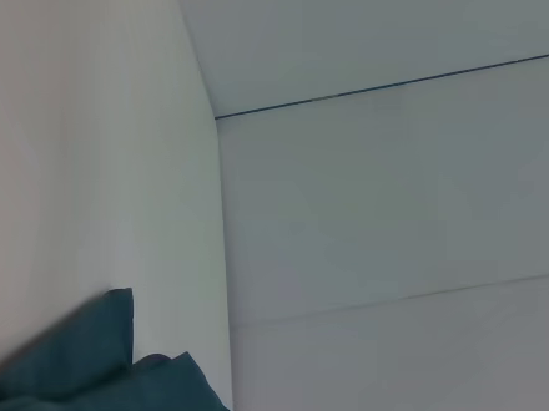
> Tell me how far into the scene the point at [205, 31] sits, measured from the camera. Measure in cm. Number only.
107.2
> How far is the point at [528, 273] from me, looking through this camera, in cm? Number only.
97.3
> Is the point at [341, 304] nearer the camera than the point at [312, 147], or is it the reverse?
point at [341, 304]
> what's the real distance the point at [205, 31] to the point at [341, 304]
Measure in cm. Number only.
42.6
